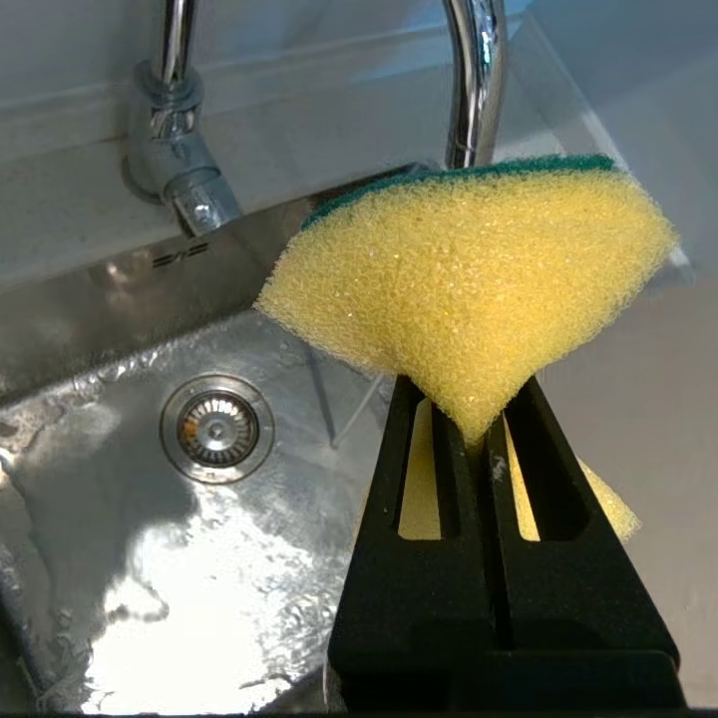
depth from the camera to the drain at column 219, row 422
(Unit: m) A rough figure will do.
The camera is separated from the drain at column 219, row 422 by 0.65 m.
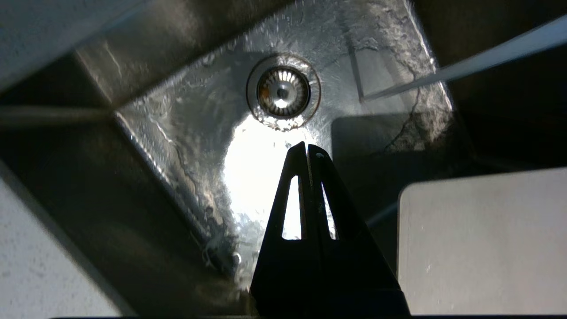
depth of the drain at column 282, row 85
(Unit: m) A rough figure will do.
The camera is separated from the drain at column 282, row 85 by 0.42 m.
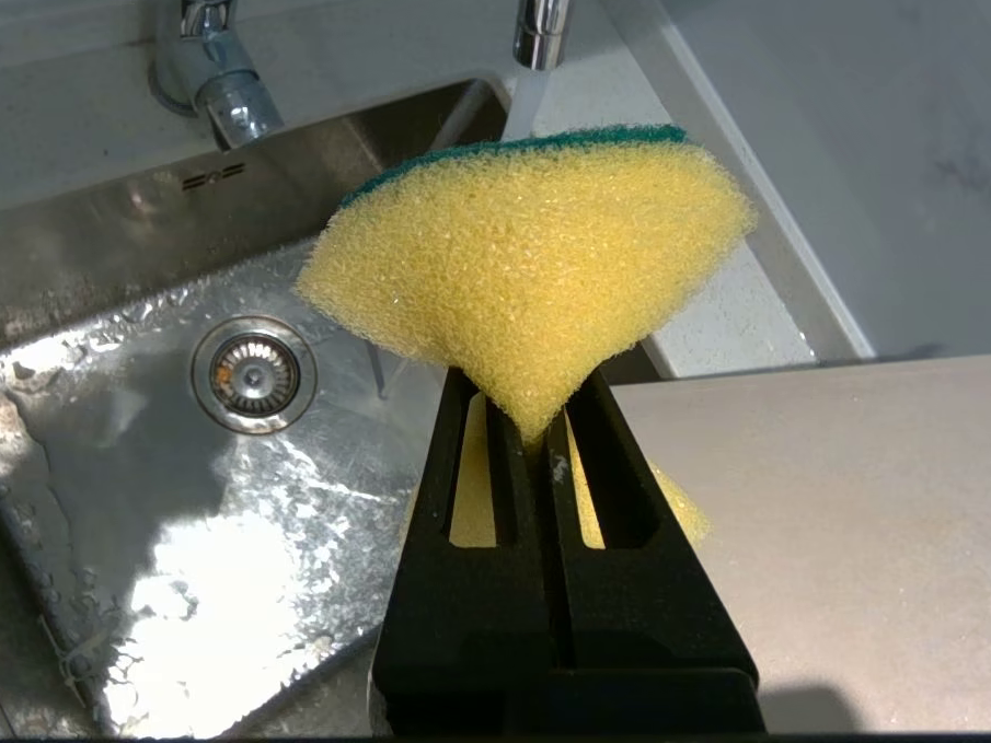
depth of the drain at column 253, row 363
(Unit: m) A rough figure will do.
The camera is separated from the drain at column 253, row 363 by 0.65 m.
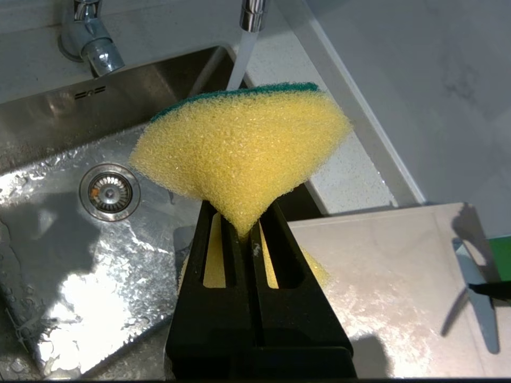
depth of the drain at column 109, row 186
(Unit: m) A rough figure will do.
The camera is separated from the drain at column 109, row 186 by 0.64 m.
